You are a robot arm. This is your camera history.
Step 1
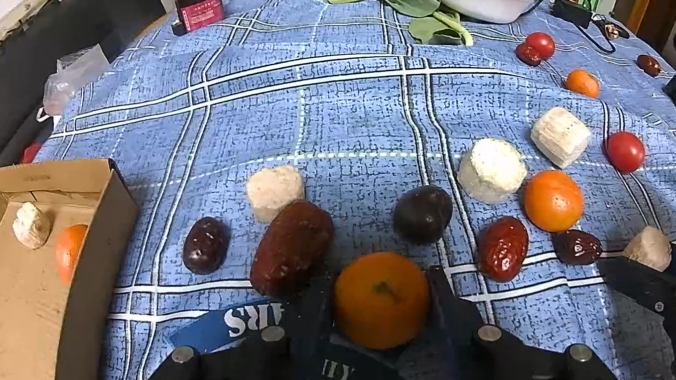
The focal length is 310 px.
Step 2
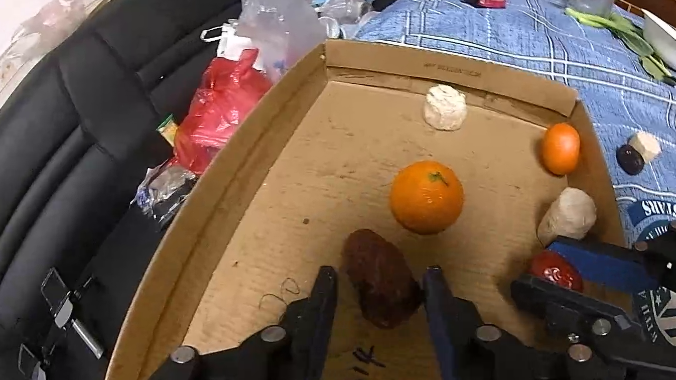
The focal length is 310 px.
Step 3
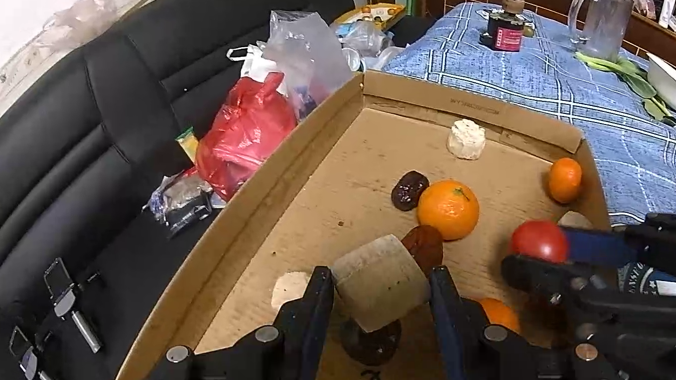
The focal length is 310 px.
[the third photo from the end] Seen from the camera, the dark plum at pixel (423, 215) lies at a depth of 0.13 metres.
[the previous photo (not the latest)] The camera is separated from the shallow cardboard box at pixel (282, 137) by 0.19 metres.
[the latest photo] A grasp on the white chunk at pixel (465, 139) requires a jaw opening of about 0.03 metres.
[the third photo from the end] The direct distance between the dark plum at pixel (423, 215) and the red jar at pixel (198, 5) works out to 0.34 metres.
